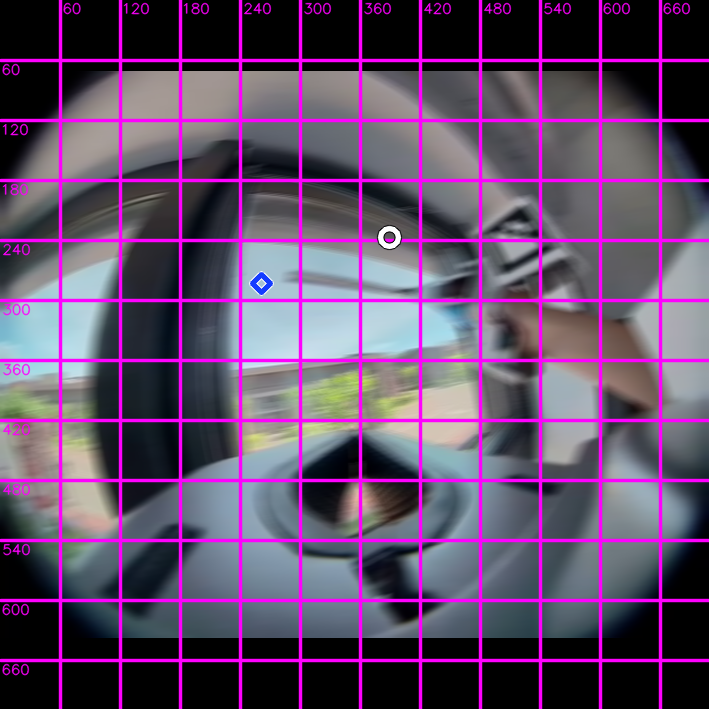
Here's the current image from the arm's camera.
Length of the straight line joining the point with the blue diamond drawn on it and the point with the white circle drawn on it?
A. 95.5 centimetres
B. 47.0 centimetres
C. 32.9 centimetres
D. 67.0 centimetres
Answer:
B.
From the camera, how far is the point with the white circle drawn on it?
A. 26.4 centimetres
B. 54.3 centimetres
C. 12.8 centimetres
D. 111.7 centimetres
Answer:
B.
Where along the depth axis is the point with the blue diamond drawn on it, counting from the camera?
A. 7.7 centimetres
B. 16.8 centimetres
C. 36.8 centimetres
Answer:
C.
